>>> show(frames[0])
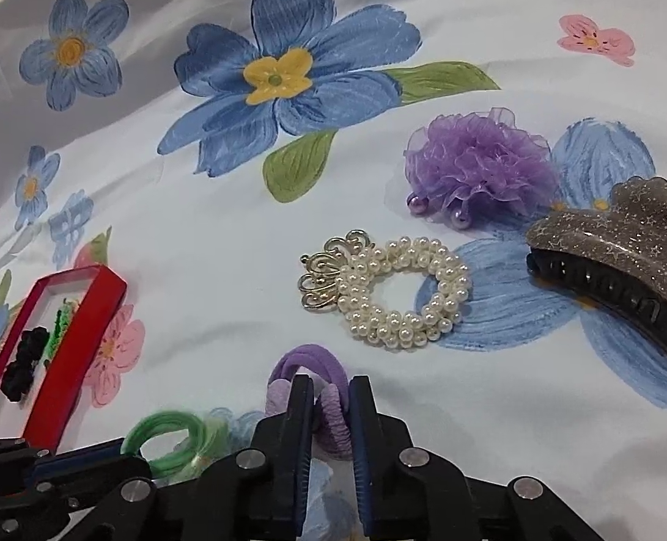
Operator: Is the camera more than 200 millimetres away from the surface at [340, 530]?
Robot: no
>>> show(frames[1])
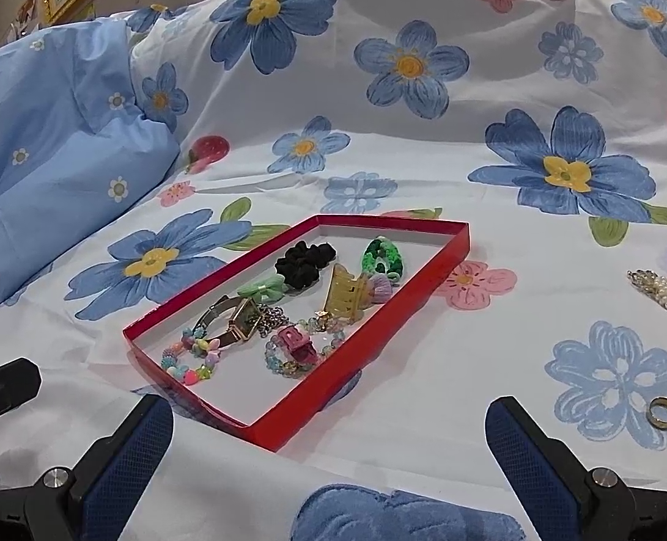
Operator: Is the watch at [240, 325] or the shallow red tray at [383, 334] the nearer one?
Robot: the shallow red tray
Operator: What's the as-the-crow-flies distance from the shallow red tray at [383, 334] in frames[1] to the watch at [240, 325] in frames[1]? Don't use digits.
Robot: one hundred twenty-four millimetres
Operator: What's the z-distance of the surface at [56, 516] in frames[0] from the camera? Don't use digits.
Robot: ninety millimetres
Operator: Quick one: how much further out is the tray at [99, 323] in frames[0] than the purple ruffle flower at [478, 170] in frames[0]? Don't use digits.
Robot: eighty-one millimetres
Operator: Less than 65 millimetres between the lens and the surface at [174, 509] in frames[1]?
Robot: no
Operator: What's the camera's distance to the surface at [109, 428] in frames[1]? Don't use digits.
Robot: one hundred eighty-five millimetres
